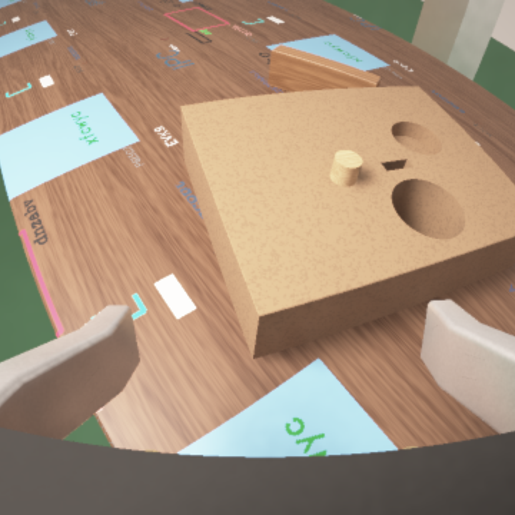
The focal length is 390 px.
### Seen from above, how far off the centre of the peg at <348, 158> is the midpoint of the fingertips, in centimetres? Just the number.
13

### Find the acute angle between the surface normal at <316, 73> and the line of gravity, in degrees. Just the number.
90

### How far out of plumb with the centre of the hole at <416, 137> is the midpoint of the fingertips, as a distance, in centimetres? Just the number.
21

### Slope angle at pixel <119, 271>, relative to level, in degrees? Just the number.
0

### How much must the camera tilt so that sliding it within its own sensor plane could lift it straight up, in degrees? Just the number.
54

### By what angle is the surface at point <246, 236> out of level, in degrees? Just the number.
0

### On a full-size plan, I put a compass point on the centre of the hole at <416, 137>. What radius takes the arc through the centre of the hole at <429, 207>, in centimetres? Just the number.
7

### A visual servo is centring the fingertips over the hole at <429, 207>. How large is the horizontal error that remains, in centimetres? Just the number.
14

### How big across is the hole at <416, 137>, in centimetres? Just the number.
4

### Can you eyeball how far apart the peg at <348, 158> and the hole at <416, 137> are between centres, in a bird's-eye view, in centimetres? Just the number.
8

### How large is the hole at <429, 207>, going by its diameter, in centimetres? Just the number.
5

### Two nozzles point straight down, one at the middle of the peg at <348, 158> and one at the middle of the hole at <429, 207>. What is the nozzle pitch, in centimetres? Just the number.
5

